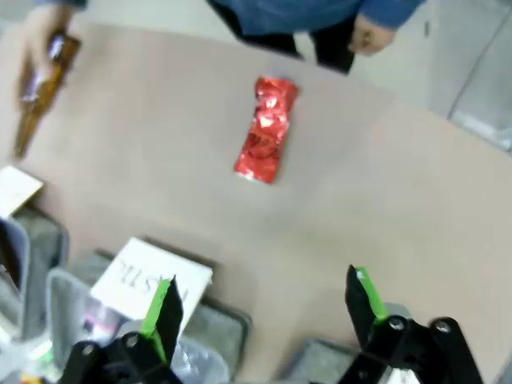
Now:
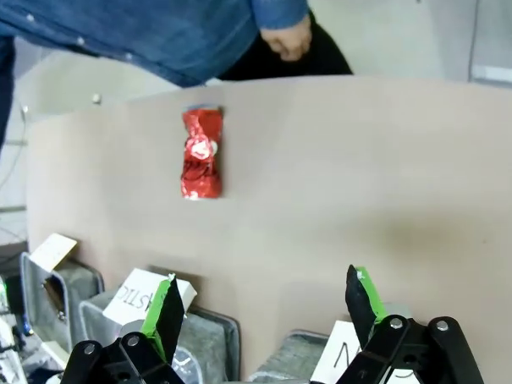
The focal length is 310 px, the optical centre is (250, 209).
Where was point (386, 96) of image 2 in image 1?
[458, 142]
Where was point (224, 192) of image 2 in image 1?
[279, 180]
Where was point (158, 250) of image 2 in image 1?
[164, 222]
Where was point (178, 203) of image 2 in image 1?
[209, 174]
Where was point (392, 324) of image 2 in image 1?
on the gripper
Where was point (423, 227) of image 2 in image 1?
[453, 261]
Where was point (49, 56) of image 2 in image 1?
out of view
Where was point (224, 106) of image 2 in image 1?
[302, 85]
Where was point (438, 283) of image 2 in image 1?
[450, 309]
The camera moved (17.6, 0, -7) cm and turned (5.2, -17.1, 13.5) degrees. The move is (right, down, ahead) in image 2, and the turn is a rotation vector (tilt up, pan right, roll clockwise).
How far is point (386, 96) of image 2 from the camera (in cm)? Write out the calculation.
In image 1: (458, 142)
Lens distortion: too large to triangulate
Depth by eye ≈ 32.5 cm
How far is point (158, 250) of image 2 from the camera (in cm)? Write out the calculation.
In image 1: (164, 222)
Lens distortion: small
With the camera's turn undone = (164, 222) rotated by (-5.2, 17.1, -13.5) degrees = (266, 258)
Disparity in x = 266 - 158 = 108 px
Pixels from centre = 266 - 250 = 16 px
Depth = (focal length · move right - pixels from centre · move ahead) / disparity = (310 · 17.6 - 16 · (-7)) / 108 = (5456 - (-112)) / 108 = 5568 / 108 = 51.6 cm
